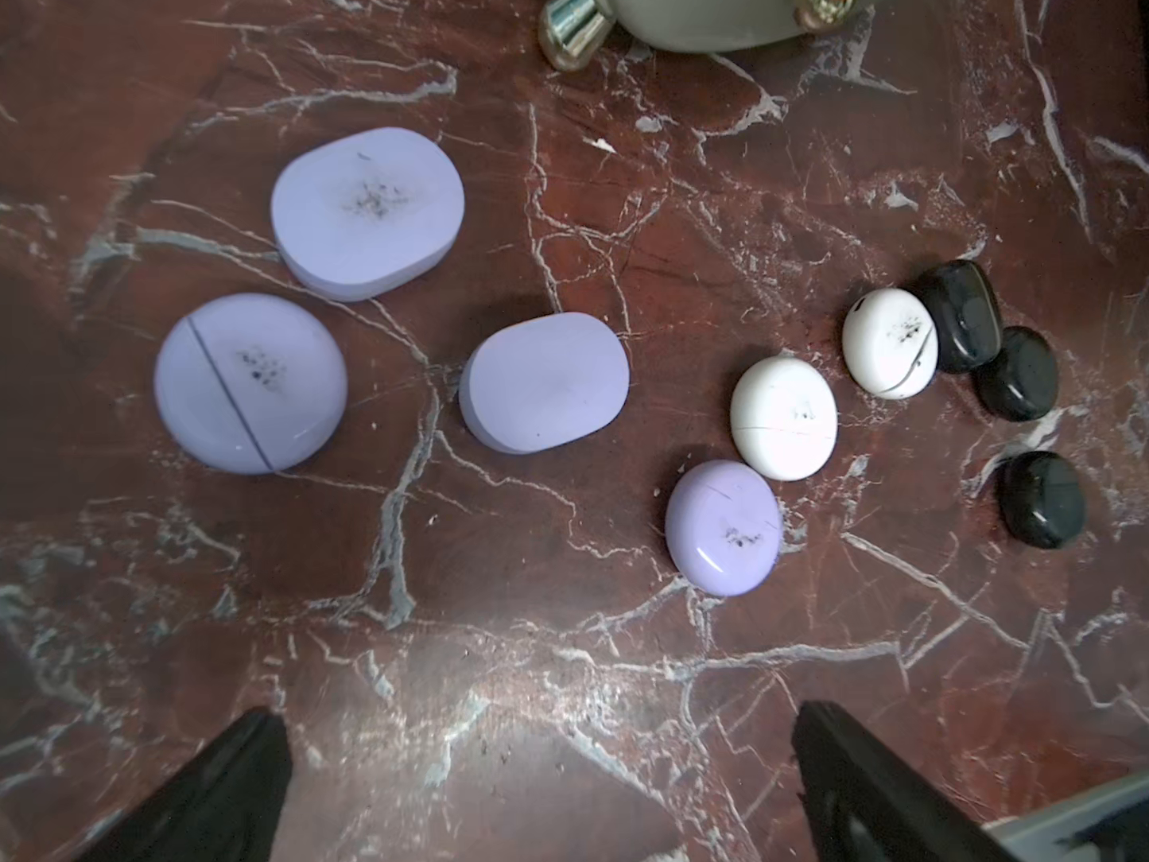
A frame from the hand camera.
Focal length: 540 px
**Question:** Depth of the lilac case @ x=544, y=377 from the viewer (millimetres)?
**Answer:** 176mm

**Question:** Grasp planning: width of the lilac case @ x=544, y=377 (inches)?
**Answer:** 1.5in

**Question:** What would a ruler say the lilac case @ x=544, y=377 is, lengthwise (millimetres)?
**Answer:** 60mm

